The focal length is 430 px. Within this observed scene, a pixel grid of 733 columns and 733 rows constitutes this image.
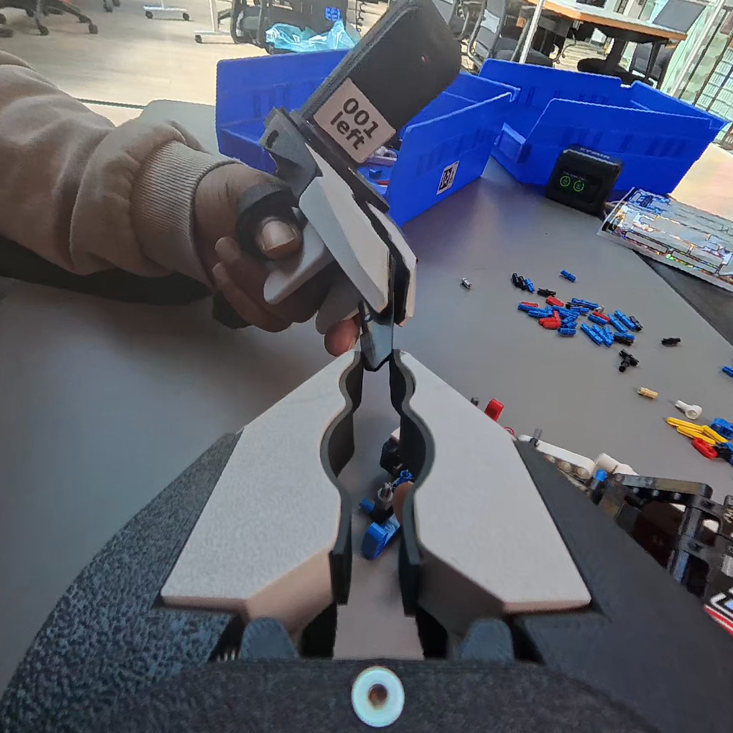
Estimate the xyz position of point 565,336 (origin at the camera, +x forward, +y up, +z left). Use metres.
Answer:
(0.356, 0.024, -0.166)

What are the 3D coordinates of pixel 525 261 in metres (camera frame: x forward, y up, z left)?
(0.441, 0.105, -0.163)

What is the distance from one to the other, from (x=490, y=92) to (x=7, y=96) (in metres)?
0.497

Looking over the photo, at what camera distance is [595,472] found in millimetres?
197

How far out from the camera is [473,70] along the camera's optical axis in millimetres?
4124

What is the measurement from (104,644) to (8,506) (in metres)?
0.196

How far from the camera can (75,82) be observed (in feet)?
9.444

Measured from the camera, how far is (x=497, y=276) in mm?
413

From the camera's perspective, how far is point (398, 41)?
0.745 feet

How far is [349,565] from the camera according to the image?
7.6 cm

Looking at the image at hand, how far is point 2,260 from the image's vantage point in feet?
1.042

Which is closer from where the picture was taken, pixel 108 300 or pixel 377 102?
pixel 377 102

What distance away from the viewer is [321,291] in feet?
0.762

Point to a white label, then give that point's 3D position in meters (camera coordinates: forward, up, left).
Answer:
(354, 124), at (0.258, 0.138, 0.006)

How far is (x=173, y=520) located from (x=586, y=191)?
2.027ft

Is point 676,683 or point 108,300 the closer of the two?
point 676,683

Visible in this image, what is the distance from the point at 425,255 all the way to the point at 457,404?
0.343m

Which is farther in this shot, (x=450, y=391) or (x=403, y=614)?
(x=403, y=614)
